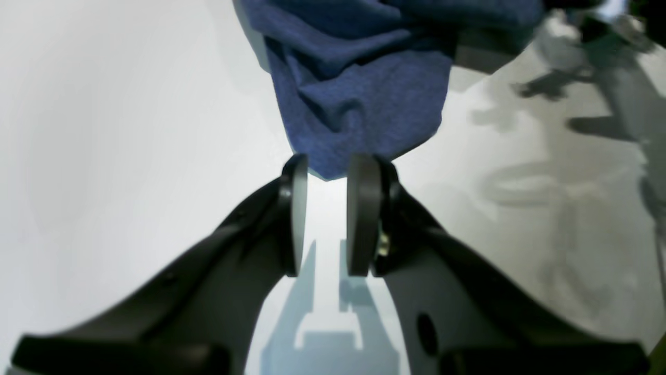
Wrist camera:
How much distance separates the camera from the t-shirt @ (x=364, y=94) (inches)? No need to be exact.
8
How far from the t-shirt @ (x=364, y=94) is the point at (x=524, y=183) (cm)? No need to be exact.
13
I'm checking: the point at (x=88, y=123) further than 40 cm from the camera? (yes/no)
no
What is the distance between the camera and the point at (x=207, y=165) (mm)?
220
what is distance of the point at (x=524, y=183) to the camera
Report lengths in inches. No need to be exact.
8
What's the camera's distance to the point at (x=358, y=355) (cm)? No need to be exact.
19
